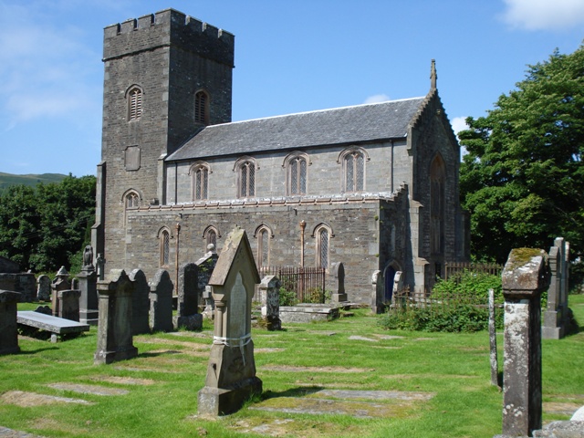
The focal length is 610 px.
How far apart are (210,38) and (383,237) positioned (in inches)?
883

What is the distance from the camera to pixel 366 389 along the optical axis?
9.34 meters

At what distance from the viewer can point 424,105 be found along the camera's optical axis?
3091 centimetres

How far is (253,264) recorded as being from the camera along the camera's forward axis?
959cm

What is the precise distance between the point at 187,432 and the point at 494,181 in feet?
113

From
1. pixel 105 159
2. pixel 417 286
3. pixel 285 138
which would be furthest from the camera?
pixel 105 159

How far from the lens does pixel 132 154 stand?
40.4m

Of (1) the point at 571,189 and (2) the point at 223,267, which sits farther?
(1) the point at 571,189

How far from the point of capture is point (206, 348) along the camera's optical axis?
13828mm

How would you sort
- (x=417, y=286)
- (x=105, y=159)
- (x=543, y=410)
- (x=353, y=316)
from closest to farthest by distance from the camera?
1. (x=543, y=410)
2. (x=353, y=316)
3. (x=417, y=286)
4. (x=105, y=159)

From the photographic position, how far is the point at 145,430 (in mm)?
7824

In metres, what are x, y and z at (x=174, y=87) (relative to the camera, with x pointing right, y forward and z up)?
(-7.69, 39.69, 8.65)

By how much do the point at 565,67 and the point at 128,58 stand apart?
27.7 m

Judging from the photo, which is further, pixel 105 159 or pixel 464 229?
pixel 105 159

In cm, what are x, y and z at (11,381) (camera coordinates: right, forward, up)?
(-494, 1066, -287)

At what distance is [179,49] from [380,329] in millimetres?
28689

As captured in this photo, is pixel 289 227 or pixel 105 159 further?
pixel 105 159

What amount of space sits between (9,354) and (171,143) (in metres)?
27.1

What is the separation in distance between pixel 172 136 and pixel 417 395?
32963 millimetres

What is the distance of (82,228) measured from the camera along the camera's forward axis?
54562 millimetres

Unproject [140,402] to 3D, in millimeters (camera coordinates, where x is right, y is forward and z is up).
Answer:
(-2249, 8961, -2722)

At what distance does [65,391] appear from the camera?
9.84m

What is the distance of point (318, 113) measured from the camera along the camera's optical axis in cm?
3522
